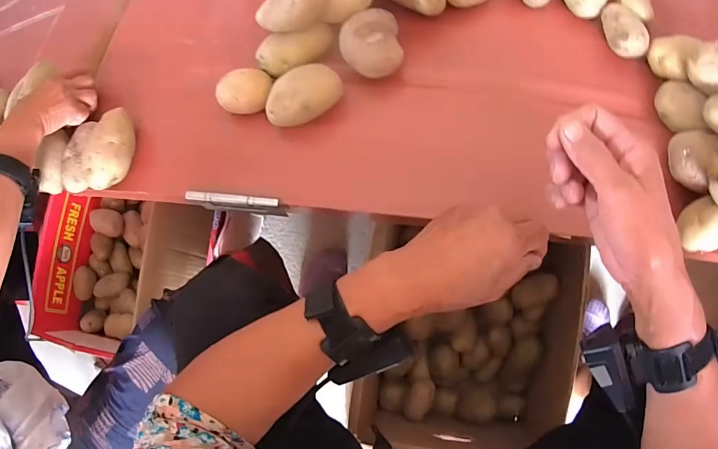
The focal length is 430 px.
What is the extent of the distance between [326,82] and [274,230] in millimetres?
493

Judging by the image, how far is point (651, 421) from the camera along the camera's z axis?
0.811ft

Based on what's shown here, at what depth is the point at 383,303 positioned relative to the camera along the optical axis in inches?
11.60

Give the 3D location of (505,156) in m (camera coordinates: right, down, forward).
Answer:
(0.138, -0.066, 0.388)

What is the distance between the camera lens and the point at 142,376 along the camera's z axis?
0.407 meters

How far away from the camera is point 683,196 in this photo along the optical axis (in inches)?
13.64

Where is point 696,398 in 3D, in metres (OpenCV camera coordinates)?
(0.238, 0.120, 0.216)

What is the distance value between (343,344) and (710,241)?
356 millimetres

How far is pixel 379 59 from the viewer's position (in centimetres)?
38.7

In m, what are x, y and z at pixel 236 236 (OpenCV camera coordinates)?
(-0.233, 0.021, 0.798)

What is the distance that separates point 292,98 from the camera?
15.29 inches

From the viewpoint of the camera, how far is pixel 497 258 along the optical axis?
292mm

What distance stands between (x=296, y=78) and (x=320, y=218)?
44.1cm

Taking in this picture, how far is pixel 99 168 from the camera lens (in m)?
0.400

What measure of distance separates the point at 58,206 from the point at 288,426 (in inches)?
24.23

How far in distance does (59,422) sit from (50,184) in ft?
1.060

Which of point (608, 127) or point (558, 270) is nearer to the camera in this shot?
point (608, 127)

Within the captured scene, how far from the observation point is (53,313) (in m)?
0.669

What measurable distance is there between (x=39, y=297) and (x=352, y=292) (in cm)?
69.1
